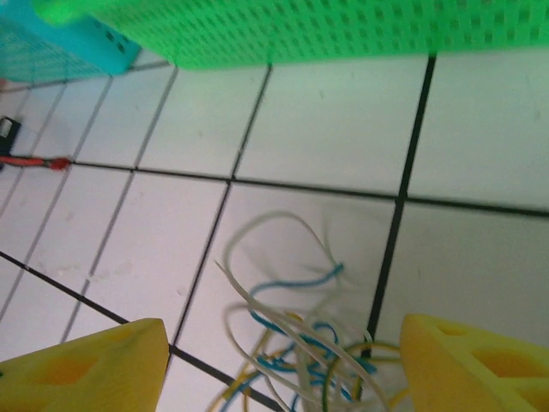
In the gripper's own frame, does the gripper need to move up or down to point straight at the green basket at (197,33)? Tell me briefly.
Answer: Move up.
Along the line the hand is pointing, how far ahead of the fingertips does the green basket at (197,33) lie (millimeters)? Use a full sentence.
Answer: Along the gripper's pointing direction, the green basket at (197,33) lies ahead of the fingertips by 157 mm.
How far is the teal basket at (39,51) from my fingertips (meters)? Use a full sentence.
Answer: Distance from the claw tips to the teal basket at (39,51) is estimated at 0.344 m.
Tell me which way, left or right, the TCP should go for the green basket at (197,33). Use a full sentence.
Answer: In this image, the green basket at (197,33) sits on the gripper's left.
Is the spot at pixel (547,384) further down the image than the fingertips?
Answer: Yes.
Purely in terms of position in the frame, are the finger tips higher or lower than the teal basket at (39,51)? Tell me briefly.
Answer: In the frame, the finger tips appear lower than the teal basket at (39,51).
